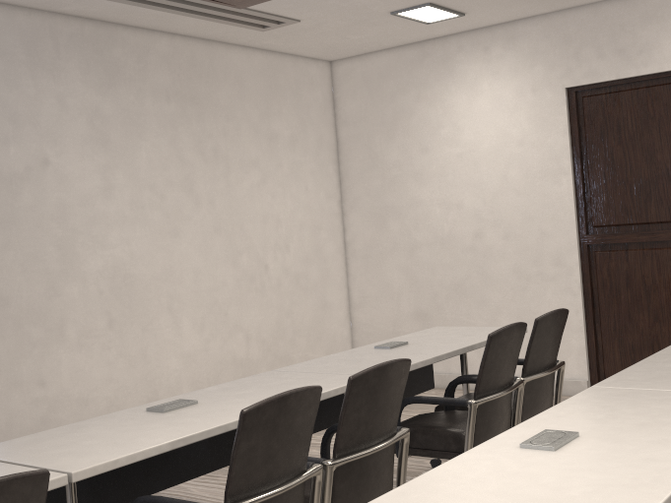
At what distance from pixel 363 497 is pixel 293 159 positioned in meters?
4.65

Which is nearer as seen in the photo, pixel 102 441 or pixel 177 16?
pixel 102 441

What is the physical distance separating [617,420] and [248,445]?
3.53 ft

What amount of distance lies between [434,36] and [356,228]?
182cm

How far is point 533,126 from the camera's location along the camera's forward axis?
6780 millimetres

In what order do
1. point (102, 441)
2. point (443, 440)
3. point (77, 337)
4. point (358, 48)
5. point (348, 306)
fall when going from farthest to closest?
point (348, 306) → point (358, 48) → point (77, 337) → point (443, 440) → point (102, 441)

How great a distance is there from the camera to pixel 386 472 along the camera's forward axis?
3195 mm

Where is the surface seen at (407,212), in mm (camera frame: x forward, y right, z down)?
(7514, 618, -340)

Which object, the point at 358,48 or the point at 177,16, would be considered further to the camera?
the point at 358,48

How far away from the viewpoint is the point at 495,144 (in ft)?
22.9

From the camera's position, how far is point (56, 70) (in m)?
5.52

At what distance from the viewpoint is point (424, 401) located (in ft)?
12.5

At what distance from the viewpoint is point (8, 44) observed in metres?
5.25

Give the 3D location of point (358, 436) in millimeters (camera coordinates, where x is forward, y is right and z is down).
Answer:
(2996, 77, 629)

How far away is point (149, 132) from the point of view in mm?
6124

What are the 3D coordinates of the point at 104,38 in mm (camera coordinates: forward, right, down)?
(5841, -1560, -1439)

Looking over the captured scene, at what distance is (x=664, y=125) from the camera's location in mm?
6243

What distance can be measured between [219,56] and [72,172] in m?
1.71

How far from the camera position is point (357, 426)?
117 inches

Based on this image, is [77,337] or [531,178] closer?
[77,337]

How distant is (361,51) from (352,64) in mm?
228

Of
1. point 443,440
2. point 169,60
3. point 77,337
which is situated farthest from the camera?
point 169,60

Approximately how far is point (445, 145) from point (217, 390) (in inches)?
164
